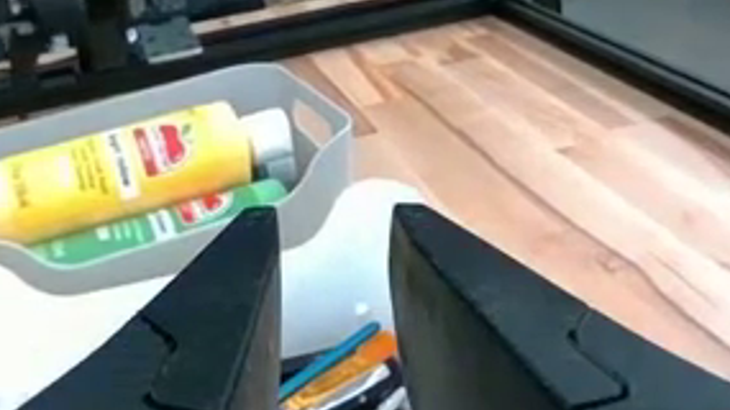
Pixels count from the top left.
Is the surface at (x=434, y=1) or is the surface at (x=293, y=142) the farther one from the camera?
the surface at (x=434, y=1)
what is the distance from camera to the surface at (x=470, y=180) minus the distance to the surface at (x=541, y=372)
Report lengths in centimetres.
44.0 cm
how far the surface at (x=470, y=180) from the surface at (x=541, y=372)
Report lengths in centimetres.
44.4 cm
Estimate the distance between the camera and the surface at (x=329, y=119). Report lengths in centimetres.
42.7 cm
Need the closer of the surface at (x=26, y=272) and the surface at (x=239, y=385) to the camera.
the surface at (x=239, y=385)
